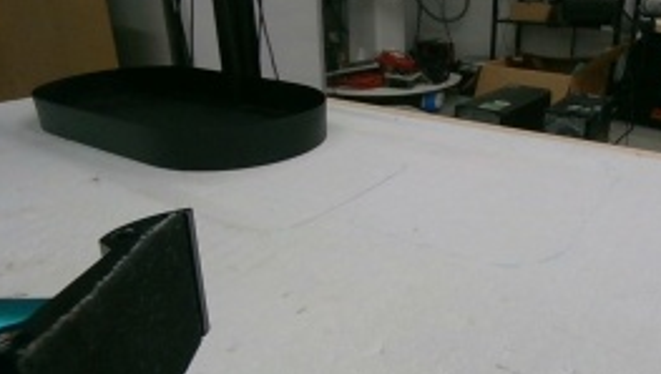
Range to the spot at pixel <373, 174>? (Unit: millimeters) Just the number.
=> 369
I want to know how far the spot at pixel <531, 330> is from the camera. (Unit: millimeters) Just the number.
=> 203
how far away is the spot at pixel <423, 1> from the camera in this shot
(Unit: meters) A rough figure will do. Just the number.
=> 3.35
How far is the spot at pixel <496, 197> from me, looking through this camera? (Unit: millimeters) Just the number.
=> 321
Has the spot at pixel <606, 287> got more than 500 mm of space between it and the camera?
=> No.
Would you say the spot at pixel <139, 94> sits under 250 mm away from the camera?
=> No.
